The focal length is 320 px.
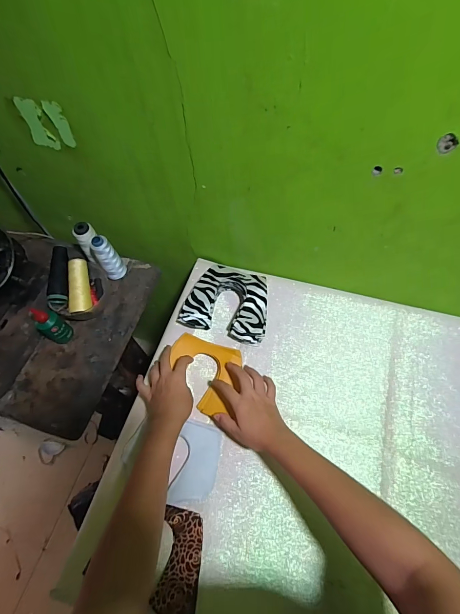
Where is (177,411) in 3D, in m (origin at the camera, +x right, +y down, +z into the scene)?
(-0.081, 0.159, 0.495)

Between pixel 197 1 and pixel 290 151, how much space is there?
19.1 cm

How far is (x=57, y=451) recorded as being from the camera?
127.5 centimetres

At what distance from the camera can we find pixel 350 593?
0.447 m

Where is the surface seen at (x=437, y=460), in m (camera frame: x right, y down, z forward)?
(0.331, 0.245, 0.520)

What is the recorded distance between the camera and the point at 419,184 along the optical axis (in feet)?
1.387

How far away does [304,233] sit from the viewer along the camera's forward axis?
572 mm

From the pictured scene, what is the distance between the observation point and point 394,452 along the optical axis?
1.739 ft

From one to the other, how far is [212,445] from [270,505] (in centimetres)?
12.7

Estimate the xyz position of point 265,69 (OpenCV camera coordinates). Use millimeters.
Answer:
(40, -267, 363)

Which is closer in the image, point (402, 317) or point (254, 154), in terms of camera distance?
point (254, 154)

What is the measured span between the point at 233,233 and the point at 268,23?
33.6cm

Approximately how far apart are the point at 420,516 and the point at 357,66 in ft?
1.977

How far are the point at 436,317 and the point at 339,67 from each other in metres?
0.483

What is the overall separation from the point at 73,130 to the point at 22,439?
4.109 feet

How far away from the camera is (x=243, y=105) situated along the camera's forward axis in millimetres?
408

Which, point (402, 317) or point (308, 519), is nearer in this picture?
point (308, 519)

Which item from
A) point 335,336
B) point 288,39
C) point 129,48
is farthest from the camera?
point 335,336

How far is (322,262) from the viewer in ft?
2.016

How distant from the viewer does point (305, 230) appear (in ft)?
1.850

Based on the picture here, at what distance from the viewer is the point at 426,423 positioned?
21.50 inches

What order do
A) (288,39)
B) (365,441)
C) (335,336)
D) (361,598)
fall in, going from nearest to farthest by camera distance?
1. (288,39)
2. (361,598)
3. (365,441)
4. (335,336)
